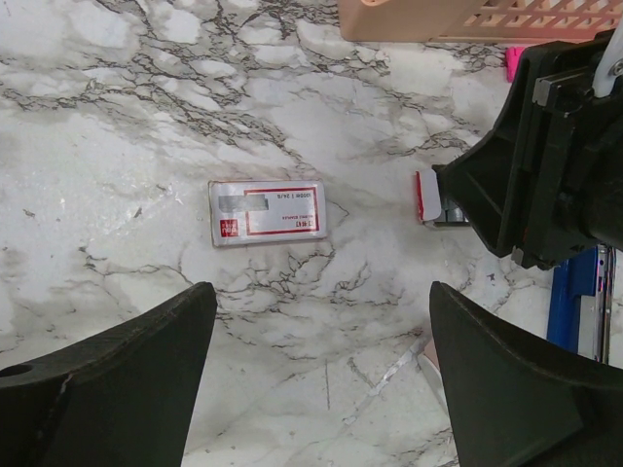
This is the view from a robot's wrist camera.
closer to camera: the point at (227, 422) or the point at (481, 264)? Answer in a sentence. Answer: I'd say the point at (227, 422).
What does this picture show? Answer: A marbled surface with a small white and red box near the middle, other items around the edges, and dark gripper parts in view.
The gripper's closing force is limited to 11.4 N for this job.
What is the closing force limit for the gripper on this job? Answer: The closing force limit is 11.4 N.
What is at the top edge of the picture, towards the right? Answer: A peach-coloured plastic basket or bin
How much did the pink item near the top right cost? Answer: The photo can't show what it cost.
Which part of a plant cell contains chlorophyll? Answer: The chloroplast
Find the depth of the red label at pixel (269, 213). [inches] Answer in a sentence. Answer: The red label at pixel (269, 213) sits about 9.9 inches away.
